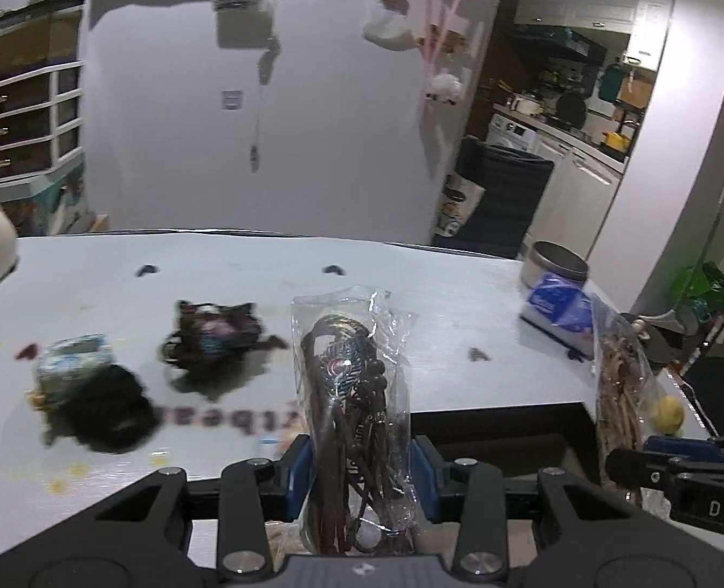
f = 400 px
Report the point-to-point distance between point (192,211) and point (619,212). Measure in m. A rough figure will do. The Euclidean distance from point (192,211) to point (619,212) measures 1.9 metres.
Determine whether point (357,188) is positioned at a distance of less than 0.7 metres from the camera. no
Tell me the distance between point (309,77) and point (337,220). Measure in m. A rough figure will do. Point (337,220) lies at a distance from point (309,77) of about 0.5 metres.
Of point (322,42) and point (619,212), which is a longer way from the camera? Looking at point (322,42) and point (619,212), the one further back is point (619,212).
